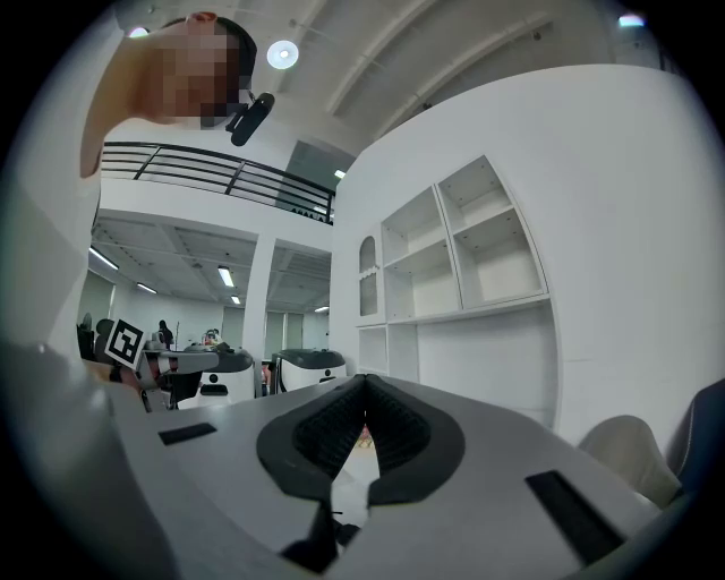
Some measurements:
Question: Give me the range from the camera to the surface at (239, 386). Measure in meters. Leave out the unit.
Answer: 0.847

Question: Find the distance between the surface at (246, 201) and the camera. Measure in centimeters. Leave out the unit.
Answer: 183.2

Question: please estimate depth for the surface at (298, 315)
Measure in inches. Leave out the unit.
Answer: 246.4

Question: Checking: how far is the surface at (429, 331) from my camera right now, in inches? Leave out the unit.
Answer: 37.3

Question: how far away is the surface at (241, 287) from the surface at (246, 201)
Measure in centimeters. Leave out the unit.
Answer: 338.3

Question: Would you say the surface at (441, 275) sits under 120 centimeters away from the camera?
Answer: yes

